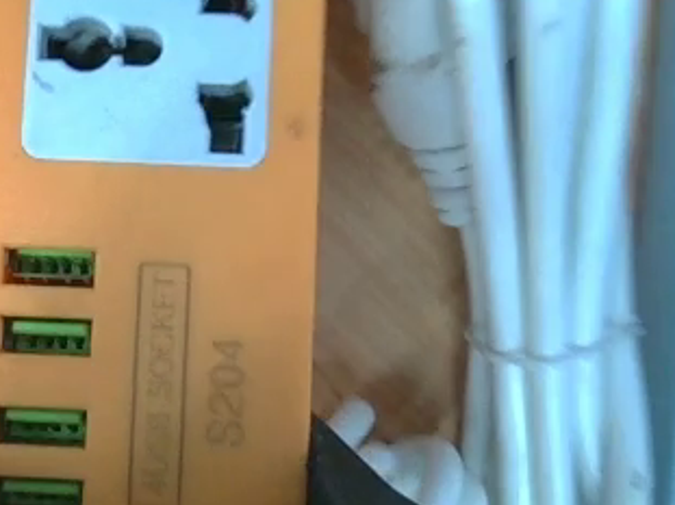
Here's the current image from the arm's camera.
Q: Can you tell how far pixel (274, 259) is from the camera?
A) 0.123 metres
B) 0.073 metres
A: A) 0.123 metres
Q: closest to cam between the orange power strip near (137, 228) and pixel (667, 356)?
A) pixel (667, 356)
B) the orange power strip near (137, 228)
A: B) the orange power strip near (137, 228)
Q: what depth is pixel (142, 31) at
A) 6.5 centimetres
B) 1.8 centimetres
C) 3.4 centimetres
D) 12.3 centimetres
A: D) 12.3 centimetres
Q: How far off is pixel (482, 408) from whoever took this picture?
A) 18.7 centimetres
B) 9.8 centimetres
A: A) 18.7 centimetres
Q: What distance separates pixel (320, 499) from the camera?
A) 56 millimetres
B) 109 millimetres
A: B) 109 millimetres
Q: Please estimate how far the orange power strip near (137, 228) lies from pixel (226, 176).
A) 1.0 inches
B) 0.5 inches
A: B) 0.5 inches
